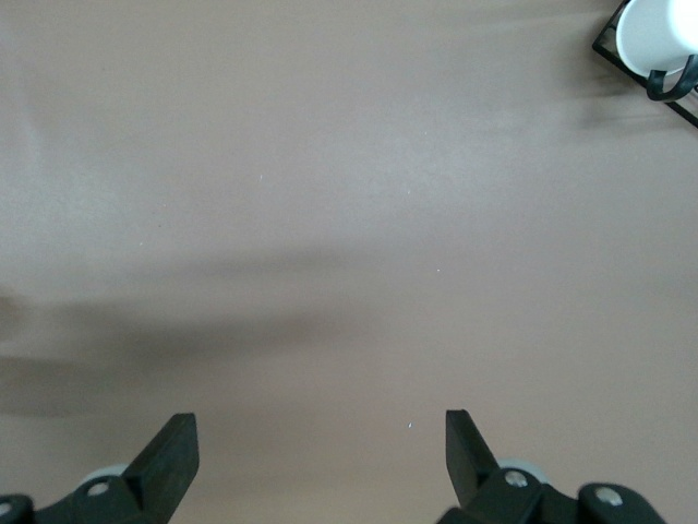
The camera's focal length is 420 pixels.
Query: What's the camera depth reading for point (151, 253)?
Result: 0.573 m
Query: Are the camera and point (577, 427) separated by more than 1.1 m? Answer yes or no.
Result: no
Query: How far into the scene is point (328, 260), counting from the camera?
Result: 0.569 m
Query: From this vantage point, how far off is point (504, 129)?
Result: 0.538 m
